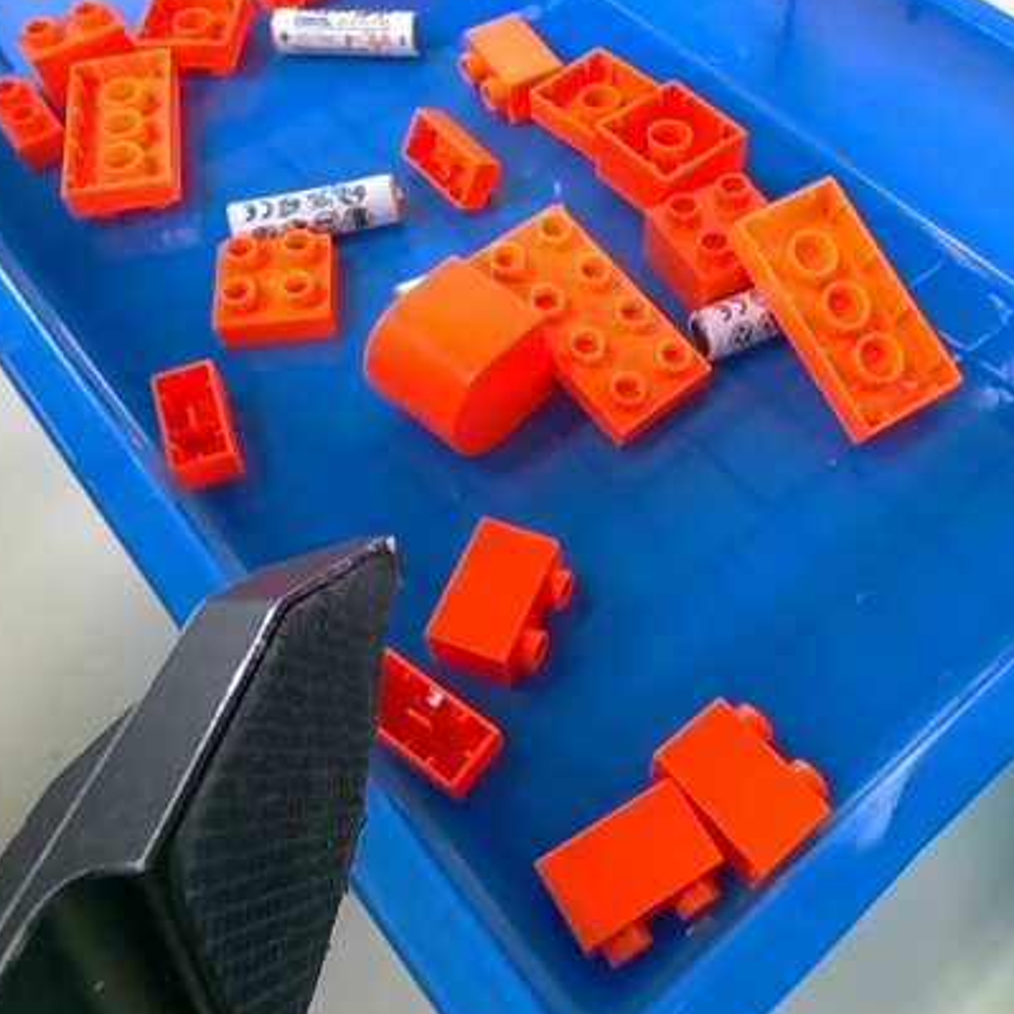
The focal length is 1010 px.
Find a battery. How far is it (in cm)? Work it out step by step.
Pixel: (303, 31)
Opposite edges: (272, 31), (415, 34)
Size in the image = sqrt((415 - 272)**2 + (34 - 31)**2) = 143 px
Physical size ~ 4.4 cm
Depth = focal length * physical size / size in the image = 1010 * 4.4 / 143 = 31.1 cm
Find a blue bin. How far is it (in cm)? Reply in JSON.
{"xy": [885, 590], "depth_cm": 21.7}
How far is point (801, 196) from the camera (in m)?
0.23
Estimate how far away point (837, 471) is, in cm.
23.2
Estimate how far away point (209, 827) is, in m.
0.06
